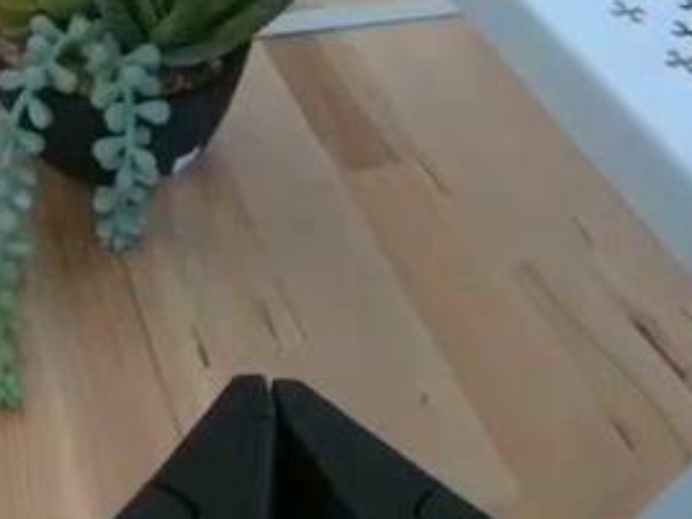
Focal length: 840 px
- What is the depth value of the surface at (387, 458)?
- 83 millimetres
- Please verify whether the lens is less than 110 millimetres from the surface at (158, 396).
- No
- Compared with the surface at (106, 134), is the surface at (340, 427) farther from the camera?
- No
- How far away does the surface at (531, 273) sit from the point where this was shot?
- 340 millimetres
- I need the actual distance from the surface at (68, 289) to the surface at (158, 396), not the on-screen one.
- 55 millimetres
